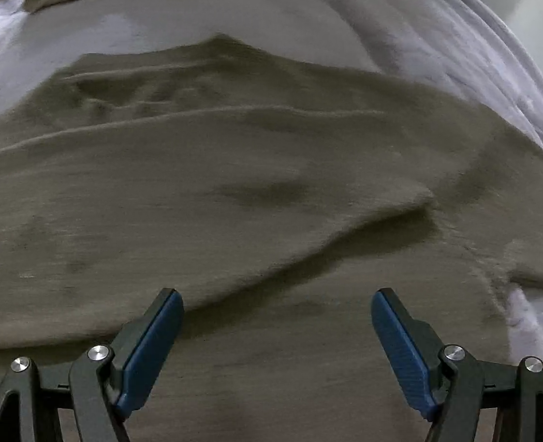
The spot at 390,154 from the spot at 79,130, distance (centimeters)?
About 20.5 cm

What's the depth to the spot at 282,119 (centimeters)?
About 17.9 cm

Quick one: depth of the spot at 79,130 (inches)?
About 6.2 in

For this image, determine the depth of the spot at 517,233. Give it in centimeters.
About 17.1 cm

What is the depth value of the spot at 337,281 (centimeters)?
About 14.8 cm

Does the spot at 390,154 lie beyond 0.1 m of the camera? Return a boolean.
True

